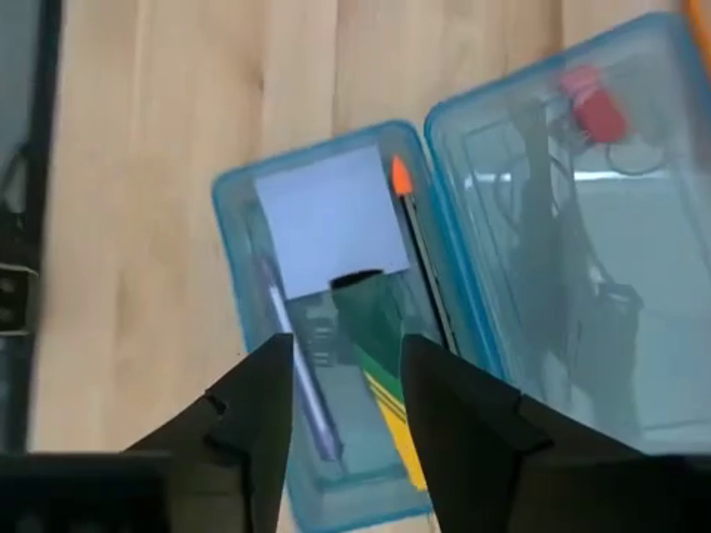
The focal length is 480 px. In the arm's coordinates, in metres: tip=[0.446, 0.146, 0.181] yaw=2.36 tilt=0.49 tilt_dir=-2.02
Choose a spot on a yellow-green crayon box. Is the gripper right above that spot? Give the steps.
Yellow-green crayon box: pixel (378, 347)
Going straight down, the gripper lands at: (371, 335)
Gap right in the picture ≈ 0.003 m
Gap up in the picture ≈ -0.006 m
Picture right, in the arm's axes = (cos(yaw), sin(yaw)) = (cos(2.36), sin(2.36)) = (-0.710, 0.704)
Picture up, in the arm's axes = (-sin(yaw), cos(yaw)) = (-0.704, -0.710)
Move = gap right × picture right + gap up × picture up = 0.003 × (-0.710, 0.704) + (-0.006) × (-0.704, -0.710) = (0.002, 0.006) m
Goal = tip + move = (0.446, 0.146) + (0.002, 0.006) = (0.448, 0.152) m
Distance to move = √(0.002² + 0.006²) = 0.006 m
Lined up (within 0.02 m)? 0.006 < 0.02, so yes
